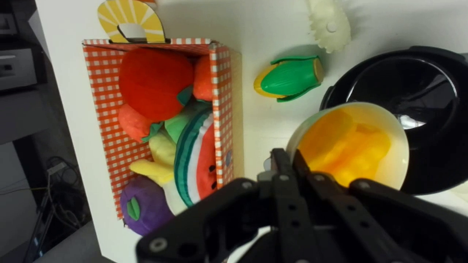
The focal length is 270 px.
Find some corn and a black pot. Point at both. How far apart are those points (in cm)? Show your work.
Corn: at (290, 78), depth ≈ 27.9 cm
Black pot: at (434, 164), depth ≈ 23.8 cm
Offset in the image plane ≈ 14.6 cm
Depth offset = 27.9 − 23.8 = 4.1 cm
Total distance = √(offset in the image plane² + depth offset²) = √(14.6² + 4.1²) = 15.2 cm
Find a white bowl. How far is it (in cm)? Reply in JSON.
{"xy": [398, 164], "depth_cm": 18.6}
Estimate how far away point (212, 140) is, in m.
0.303
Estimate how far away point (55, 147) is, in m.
2.202
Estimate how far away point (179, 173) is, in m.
0.308
